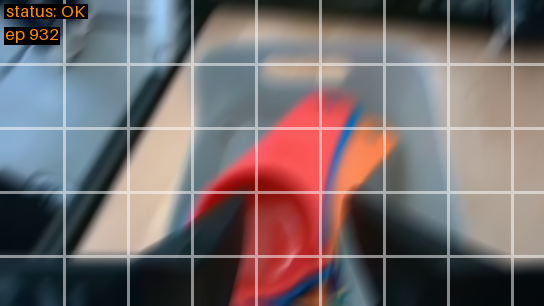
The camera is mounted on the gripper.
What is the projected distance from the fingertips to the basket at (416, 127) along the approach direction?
46 millimetres
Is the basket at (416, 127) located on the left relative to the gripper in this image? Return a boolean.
False
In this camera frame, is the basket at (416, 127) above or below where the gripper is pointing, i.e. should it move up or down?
Up
